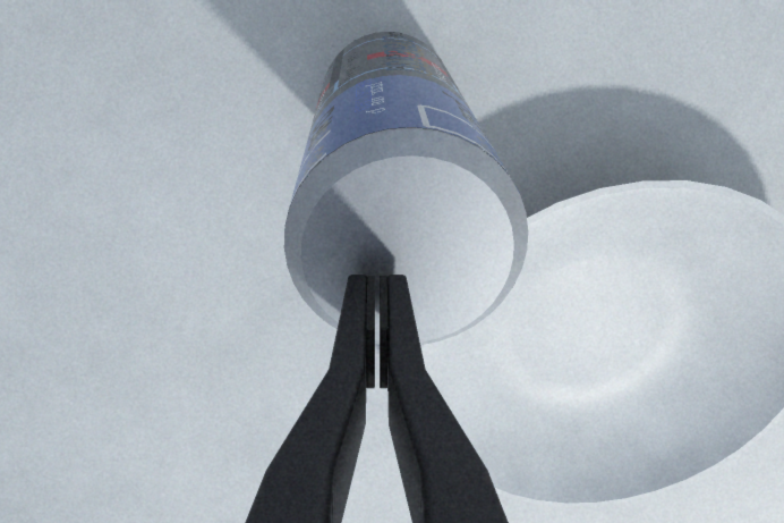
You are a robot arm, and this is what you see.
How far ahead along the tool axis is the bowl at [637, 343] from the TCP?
135 millimeters

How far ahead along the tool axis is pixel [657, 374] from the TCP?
134 millimeters

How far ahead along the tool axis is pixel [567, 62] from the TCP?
139 millimeters

